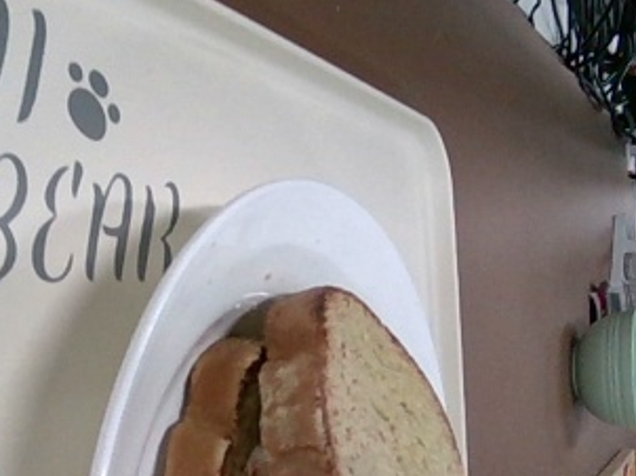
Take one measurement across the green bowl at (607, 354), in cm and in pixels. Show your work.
Actual span ≈ 10.2 cm
Edge pixels: (609, 314), (609, 422)
Apparent span = 422 - 314 = 108 px
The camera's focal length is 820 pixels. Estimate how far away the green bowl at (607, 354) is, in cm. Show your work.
Depth = focal length × actual span / apparent span = 820 × 10.2 / 108 = 77.4 cm
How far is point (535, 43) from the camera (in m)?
0.702
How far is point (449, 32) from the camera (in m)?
0.490
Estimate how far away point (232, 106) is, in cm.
26.9
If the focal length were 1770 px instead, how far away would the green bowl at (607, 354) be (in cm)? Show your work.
Depth = focal length × actual span / apparent span = 1770 × 10.2 / 108 = 167.2 cm
